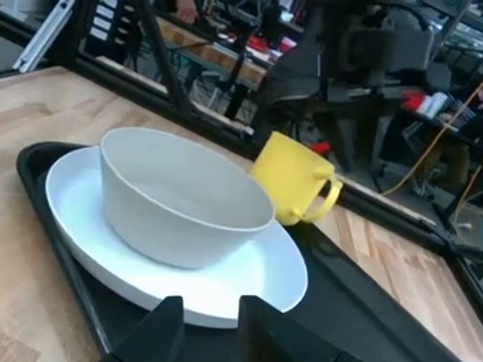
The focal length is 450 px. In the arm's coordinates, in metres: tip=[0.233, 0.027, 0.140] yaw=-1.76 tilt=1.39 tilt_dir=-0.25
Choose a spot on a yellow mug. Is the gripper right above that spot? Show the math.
Yellow mug: pixel (294, 178)
Going straight down, the gripper lands: below the picture
Error right in the picture ≈ 0.160 m
Error up in the picture ≈ 0.397 m
Picture right, in the arm's axes = (cos(yaw), sin(yaw)) = (cos(-1.76), sin(-1.76)) = (-0.188, -0.982)
Picture up, in the arm's axes = (-sin(yaw), cos(yaw)) = (0.982, -0.188)
Move = error right * picture right + error up * picture up = 0.160 * (-0.188, -0.982) + 0.397 * (0.982, -0.188) = (0.360, -0.232) m
New position = tip + move = (0.233, 0.027) + (0.360, -0.232) = (0.593, -0.205) m
Distance to move = sqrt(0.360^2 + (-0.232)^2) = 0.428 m
Lined up (within 0.02 m)? 0.428 >= 0.02, so no
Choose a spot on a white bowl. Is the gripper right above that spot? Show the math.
White bowl: pixel (182, 198)
Going straight down, the gripper lands: below the picture
Error right in the picture ≈ 0.039 m
Error up in the picture ≈ 0.349 m
Picture right, in the arm's axes = (cos(yaw), sin(yaw)) = (cos(-1.76), sin(-1.76)) = (-0.188, -0.982)
Picture up, in the arm's axes = (-sin(yaw), cos(yaw)) = (0.982, -0.188)
Move = error right * picture right + error up * picture up = 0.039 * (-0.188, -0.982) + 0.349 * (0.982, -0.188) = (0.335, -0.104) m
New position = tip + move = (0.233, 0.027) + (0.335, -0.104) = (0.568, -0.077) m
Distance to move = sqrt(0.335^2 + (-0.104)^2) = 0.351 m
Lined up (within 0.02 m)? 0.351 >= 0.02, so no
